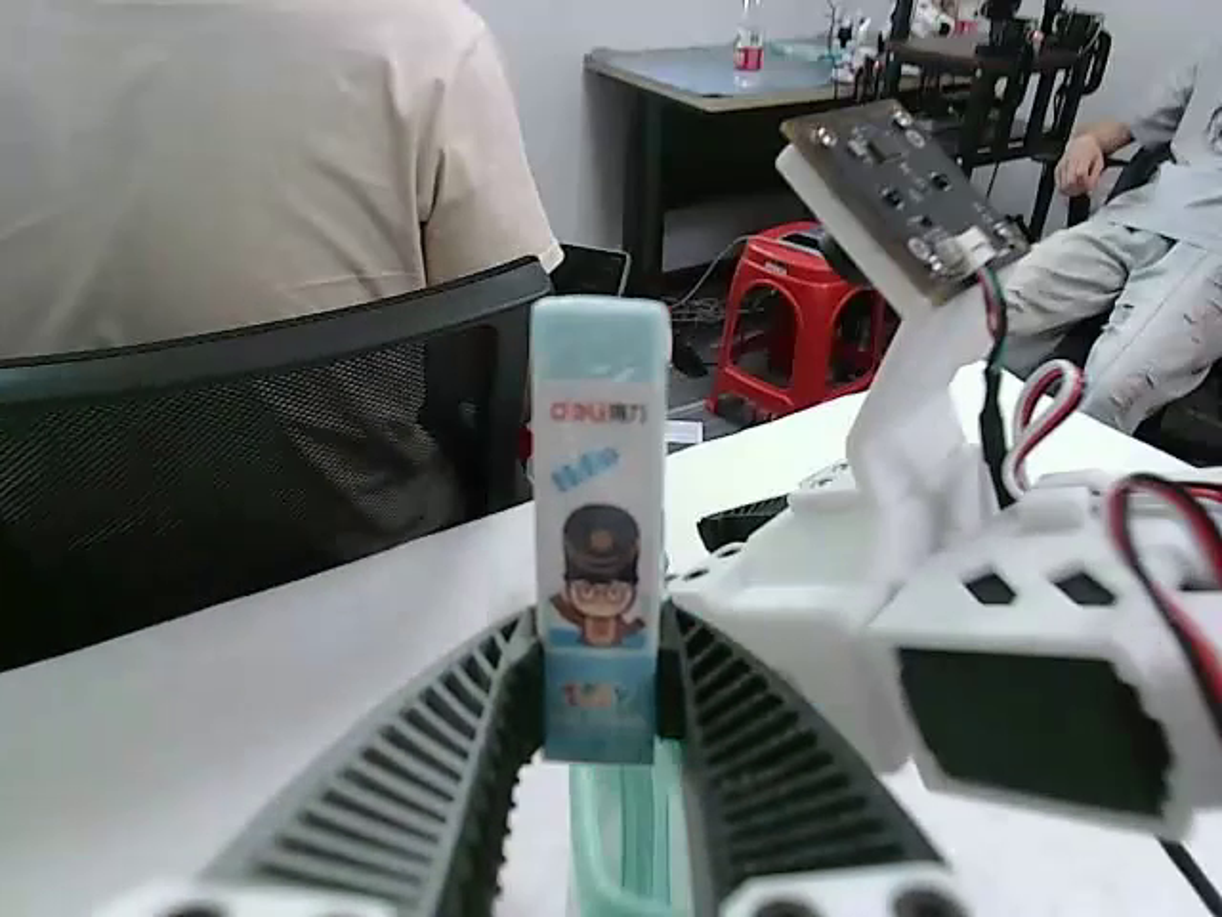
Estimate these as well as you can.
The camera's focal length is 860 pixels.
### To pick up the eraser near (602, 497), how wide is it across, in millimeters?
Roughly 18 mm.

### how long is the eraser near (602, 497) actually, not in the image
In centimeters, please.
That's around 6.7 cm.

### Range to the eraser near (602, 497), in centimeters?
12.0 cm or so.

